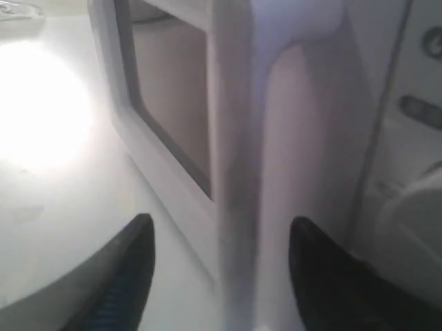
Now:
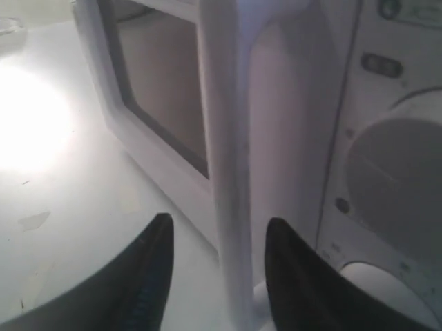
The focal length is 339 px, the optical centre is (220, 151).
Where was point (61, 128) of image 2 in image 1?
[64, 121]
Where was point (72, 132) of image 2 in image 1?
[76, 126]
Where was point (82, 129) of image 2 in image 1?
[86, 125]
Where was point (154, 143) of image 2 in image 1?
[158, 150]
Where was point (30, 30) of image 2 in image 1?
[48, 18]
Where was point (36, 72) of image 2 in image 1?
[48, 61]
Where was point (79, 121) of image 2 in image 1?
[84, 116]
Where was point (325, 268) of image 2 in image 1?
on the gripper
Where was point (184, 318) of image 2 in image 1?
out of view
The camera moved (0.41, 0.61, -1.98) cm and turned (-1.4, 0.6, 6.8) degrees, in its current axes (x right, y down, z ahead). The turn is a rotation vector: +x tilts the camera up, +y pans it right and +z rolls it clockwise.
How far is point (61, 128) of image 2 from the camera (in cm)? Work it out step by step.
Same point in image 1: (64, 121)
Lens distortion: small
With the camera's turn undone = (64, 121) rotated by (1.4, -0.6, -6.8) degrees = (56, 132)
Shift in x = 56 − 61 = -5 px, too small to triangulate
Estimated depth ≈ 47.8 cm
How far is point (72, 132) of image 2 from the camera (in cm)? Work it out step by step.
Same point in image 1: (76, 126)
Lens distortion: small
With the camera's turn undone = (76, 126) rotated by (1.4, -0.6, -6.8) degrees = (69, 135)
Shift in x = 69 − 72 = -3 px, too small to triangulate
Estimated depth ≈ 47.1 cm
